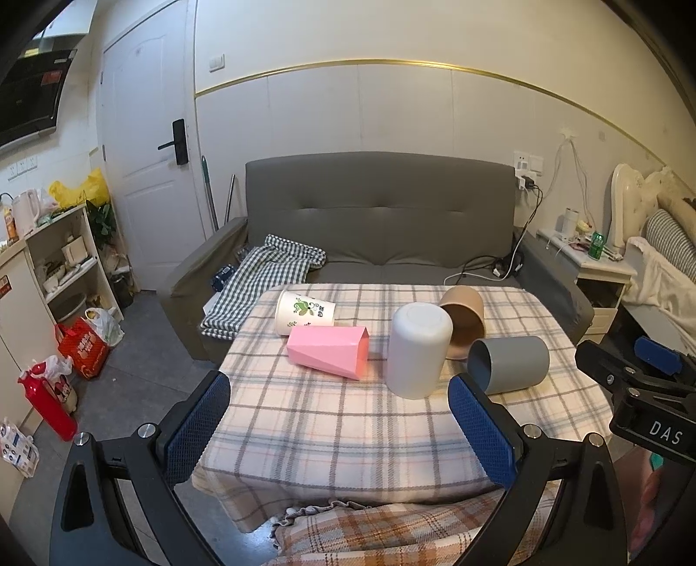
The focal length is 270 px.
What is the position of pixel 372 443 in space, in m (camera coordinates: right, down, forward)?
(0.035, 0.154, 0.252)

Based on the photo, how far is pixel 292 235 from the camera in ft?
3.559

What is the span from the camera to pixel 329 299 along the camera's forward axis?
49.4cm

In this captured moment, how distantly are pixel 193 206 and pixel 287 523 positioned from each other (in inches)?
57.02

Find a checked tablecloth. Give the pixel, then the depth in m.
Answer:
(331, 427), 0.272 m

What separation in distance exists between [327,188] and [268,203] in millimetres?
264

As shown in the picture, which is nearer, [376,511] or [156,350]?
[376,511]

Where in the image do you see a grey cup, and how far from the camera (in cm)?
(509, 364), 25.4 cm

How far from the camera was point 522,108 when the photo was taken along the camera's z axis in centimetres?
74.1

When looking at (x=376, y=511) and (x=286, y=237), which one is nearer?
(x=376, y=511)

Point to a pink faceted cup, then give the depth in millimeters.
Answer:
(329,351), 312 millimeters

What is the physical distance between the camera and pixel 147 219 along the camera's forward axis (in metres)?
1.302

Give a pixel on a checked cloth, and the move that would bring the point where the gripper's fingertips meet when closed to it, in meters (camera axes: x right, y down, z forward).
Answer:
[270, 279], offset (-0.230, -0.099, 0.752)

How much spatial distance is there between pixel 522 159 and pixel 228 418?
1.358 meters

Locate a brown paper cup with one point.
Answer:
(463,315)

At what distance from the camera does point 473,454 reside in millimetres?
224

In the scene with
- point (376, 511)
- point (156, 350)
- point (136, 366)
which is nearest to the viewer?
point (376, 511)

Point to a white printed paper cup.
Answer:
(305, 311)

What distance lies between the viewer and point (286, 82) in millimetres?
857

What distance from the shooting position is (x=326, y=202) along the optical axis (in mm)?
1018

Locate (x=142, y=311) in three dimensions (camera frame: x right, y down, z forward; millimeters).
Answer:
(-1292, 87, 1423)

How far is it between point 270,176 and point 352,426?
1029mm

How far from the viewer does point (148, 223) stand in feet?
4.318
